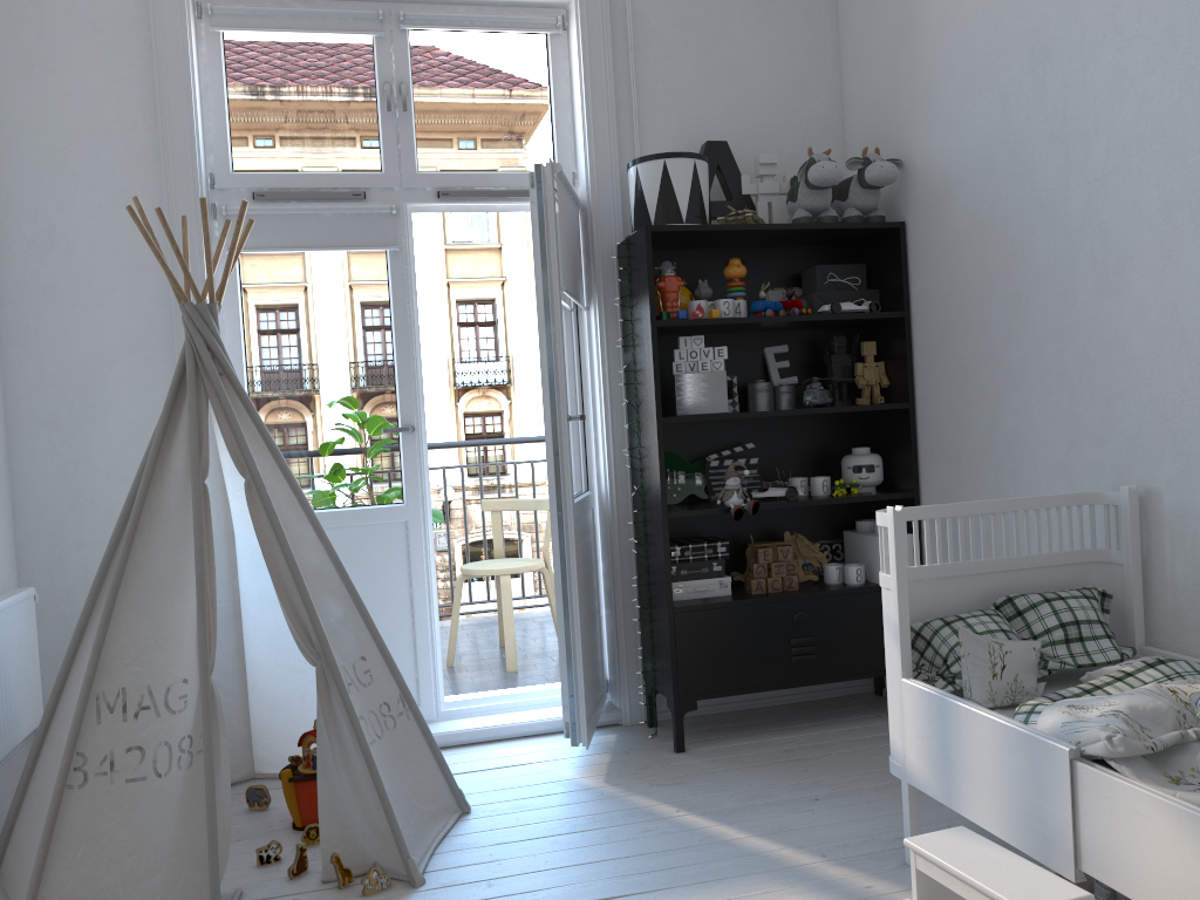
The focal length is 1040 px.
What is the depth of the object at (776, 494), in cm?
349.8
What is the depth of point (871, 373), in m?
3.582
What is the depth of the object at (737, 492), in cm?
334.7
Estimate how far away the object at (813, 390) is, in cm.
357.0
